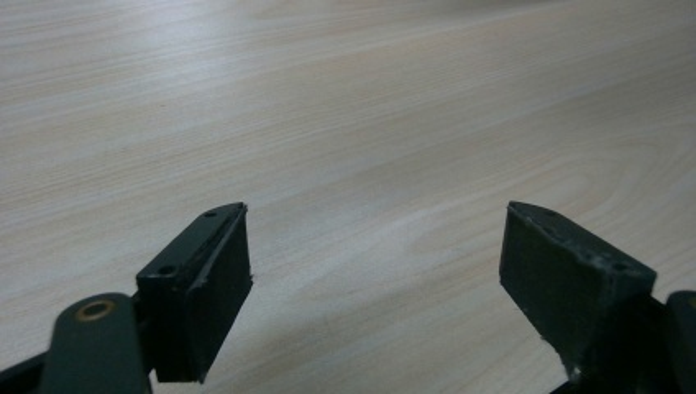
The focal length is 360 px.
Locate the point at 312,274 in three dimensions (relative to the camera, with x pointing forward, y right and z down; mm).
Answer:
(141, -14, 31)

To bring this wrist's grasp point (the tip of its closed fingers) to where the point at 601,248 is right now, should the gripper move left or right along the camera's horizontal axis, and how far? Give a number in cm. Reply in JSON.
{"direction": "right", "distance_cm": 4.1}

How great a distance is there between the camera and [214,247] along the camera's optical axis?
7.9cm

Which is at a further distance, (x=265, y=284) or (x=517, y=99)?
(x=517, y=99)

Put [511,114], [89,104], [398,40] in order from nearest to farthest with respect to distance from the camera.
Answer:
[89,104] → [511,114] → [398,40]

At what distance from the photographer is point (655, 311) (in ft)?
0.204

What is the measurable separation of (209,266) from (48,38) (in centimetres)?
21.1

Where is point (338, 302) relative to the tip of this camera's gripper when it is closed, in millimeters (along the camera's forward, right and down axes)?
(23, -13, 33)

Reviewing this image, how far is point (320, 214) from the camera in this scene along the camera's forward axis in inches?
6.12

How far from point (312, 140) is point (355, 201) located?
40 mm

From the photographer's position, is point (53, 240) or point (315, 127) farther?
point (315, 127)

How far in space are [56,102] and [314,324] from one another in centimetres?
16.6

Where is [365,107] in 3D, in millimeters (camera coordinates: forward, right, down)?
(191, 9, -48)

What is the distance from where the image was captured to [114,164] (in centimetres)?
15.9

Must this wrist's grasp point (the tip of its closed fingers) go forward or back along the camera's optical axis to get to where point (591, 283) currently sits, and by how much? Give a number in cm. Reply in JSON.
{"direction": "back", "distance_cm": 4.8}

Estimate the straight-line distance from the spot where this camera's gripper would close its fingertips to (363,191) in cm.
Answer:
5.1

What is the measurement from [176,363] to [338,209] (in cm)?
9.8

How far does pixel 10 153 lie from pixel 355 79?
0.167 meters

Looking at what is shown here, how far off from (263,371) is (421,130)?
13.3cm

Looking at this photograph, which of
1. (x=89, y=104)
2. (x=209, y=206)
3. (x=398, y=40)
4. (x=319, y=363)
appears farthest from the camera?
(x=398, y=40)

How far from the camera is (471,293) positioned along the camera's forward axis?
0.469 feet

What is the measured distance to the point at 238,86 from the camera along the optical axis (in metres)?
0.191

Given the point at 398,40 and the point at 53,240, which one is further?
the point at 398,40

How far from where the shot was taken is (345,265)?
14.4 cm

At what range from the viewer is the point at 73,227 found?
141 mm

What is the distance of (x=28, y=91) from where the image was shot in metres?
0.176

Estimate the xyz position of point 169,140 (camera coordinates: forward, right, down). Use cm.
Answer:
(16.8, -8.5, -2.7)
